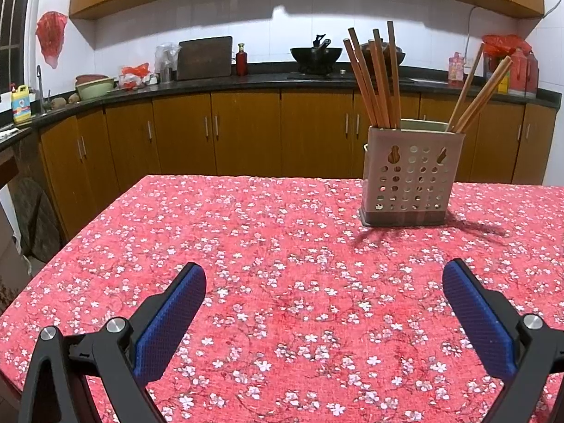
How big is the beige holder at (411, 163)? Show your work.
Actual size ~ 15.6 cm
Edge pixels: (407, 226), (416, 120)
Size in pixels = sqrt((416 - 407)**2 + (226 - 120)**2) = 106 px
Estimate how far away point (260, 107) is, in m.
1.436
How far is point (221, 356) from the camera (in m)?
0.196
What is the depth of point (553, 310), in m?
0.222
